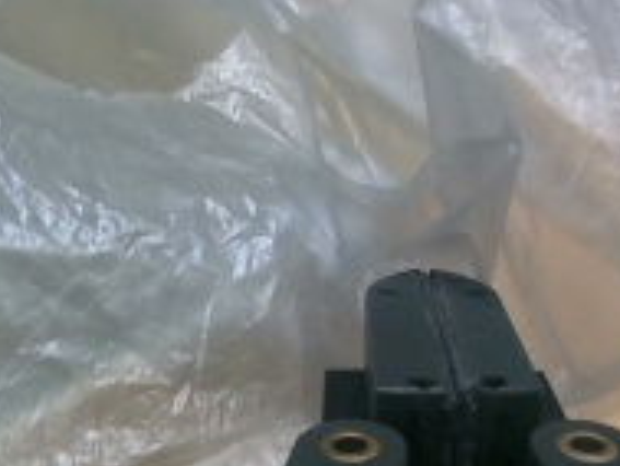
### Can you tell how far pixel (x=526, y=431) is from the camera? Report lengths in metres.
0.077 metres

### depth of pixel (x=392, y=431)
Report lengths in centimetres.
7.1 centimetres

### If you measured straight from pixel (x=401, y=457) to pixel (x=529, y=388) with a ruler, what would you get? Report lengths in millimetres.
19 millimetres

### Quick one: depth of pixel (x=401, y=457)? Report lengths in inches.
2.6 inches

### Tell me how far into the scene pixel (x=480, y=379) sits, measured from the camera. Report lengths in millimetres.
80 millimetres

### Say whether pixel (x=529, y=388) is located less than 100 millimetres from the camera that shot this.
Yes

